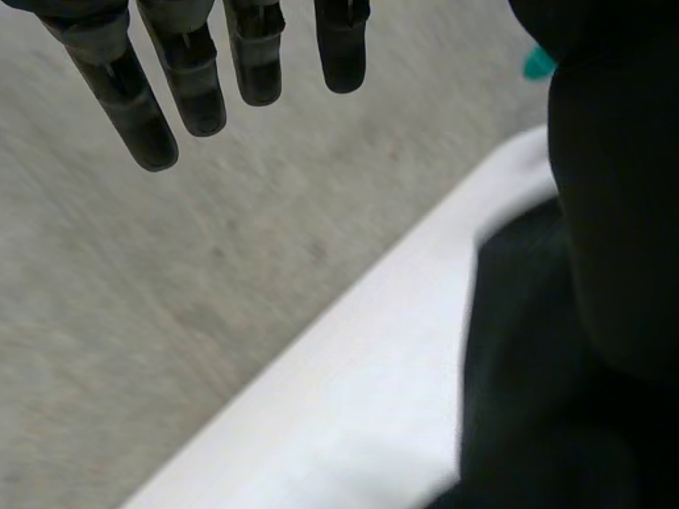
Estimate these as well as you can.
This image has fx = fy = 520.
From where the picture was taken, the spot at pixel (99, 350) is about 22.0 inches away.
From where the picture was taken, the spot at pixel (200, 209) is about 24.9 inches away.
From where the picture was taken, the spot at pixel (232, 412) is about 23.3 inches away.
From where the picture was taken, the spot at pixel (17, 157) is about 21.3 inches away.
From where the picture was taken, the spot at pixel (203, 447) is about 21.8 inches away.
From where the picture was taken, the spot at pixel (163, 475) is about 21.8 inches away.
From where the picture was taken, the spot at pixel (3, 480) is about 19.8 inches away.
